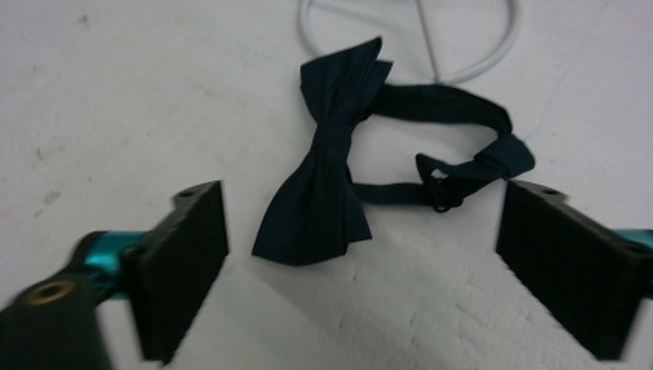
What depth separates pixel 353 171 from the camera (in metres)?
0.168

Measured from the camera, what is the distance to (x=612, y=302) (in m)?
0.064

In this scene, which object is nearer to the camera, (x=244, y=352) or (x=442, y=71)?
(x=244, y=352)

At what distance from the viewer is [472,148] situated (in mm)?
168

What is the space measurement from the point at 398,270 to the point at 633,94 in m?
0.155

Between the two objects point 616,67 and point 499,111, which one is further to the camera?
point 616,67

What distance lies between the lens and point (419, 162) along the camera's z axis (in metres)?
0.149

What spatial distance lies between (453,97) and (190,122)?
143mm

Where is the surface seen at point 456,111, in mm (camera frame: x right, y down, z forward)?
(66, -37, 168)

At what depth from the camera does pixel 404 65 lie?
0.195 meters

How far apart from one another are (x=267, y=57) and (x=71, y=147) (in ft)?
0.412

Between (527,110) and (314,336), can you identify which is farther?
(527,110)

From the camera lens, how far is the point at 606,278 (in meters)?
0.065

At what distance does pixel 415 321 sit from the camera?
0.136 m

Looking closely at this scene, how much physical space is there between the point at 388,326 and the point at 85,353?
0.113 m

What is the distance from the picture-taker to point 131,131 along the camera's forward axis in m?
0.193

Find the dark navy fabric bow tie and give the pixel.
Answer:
(324, 168)

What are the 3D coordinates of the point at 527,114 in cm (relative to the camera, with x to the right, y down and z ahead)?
(10.5, -3.6, 17.3)
